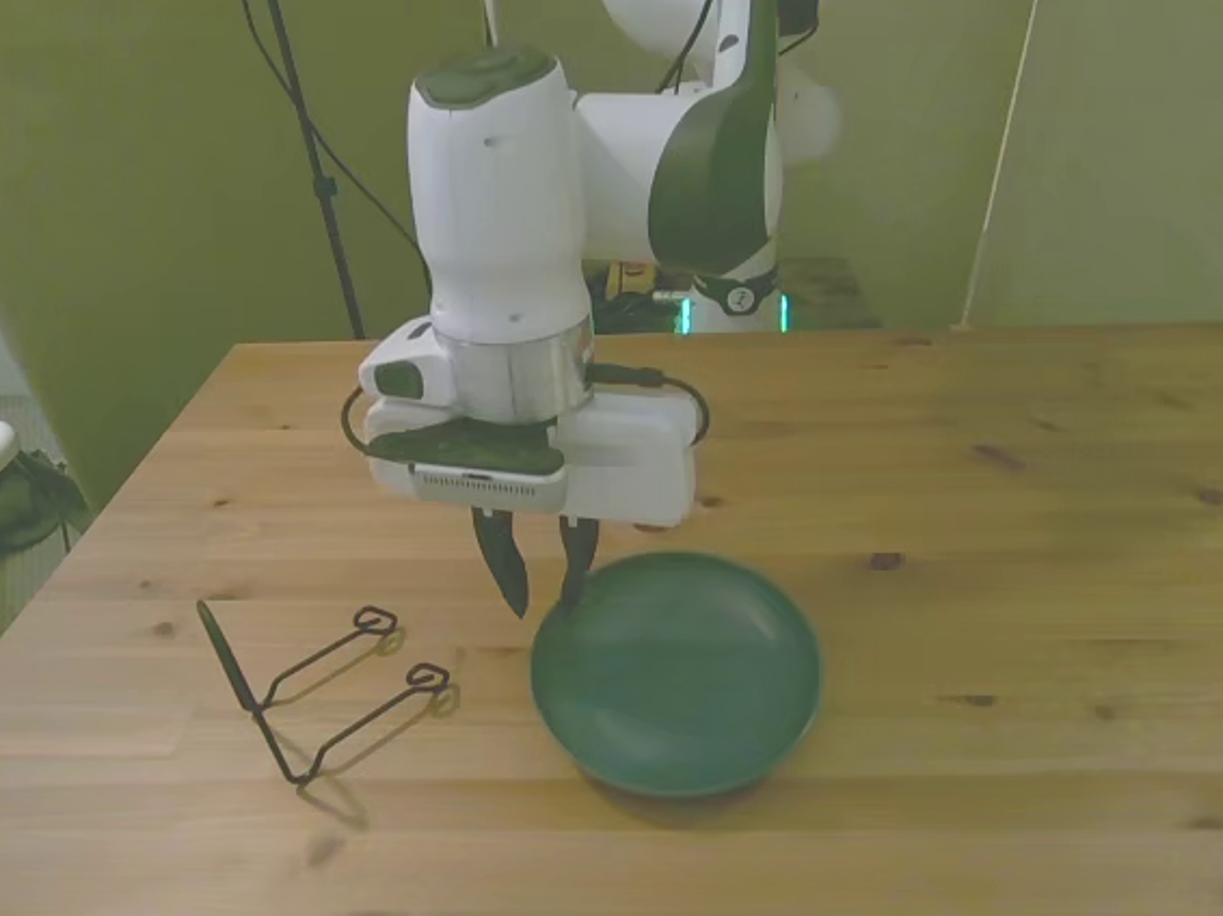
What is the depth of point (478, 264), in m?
0.397
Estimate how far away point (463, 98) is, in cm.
36.7
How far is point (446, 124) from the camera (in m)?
0.371
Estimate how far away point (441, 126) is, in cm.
37.2
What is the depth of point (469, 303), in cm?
41.1
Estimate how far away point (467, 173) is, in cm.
37.6
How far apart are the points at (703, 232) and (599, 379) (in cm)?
9.5
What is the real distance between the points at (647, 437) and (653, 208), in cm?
12.1
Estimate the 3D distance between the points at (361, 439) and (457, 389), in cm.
9.5
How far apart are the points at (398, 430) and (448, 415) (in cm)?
4.3
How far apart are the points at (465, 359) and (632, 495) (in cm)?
12.2
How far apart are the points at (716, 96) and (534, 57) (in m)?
0.106
